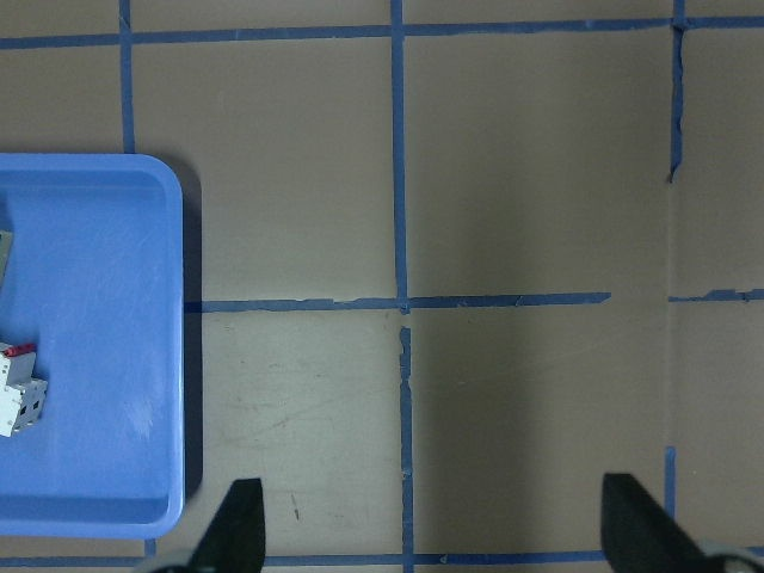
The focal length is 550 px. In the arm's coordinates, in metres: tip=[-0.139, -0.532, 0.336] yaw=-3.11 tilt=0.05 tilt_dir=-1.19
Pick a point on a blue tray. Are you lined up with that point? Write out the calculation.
Blue tray: pixel (91, 291)
Where the gripper would land: (406, 330)
Error right in the image ≈ -0.283 m
Error up in the image ≈ 0.036 m
Image right, in the arm's axes = (cos(yaw), sin(yaw)) = (cos(-3.11), sin(-3.11)) = (-1.000, -0.032)
Image up, in the arm's axes = (-sin(yaw), cos(yaw)) = (0.032, -1.000)
Move = error right × image right + error up × image up = -0.283 × (-1.000, -0.032) + 0.036 × (0.032, -1.000) = (0.284, -0.027) m
Target = tip + move = (-0.139, -0.532) + (0.284, -0.027) = (0.145, -0.559) m
Distance to move = √(0.284² + (-0.027)²) = 0.285 m
Lined up (within 0.02 m)? 0.285 ≥ 0.02, so no
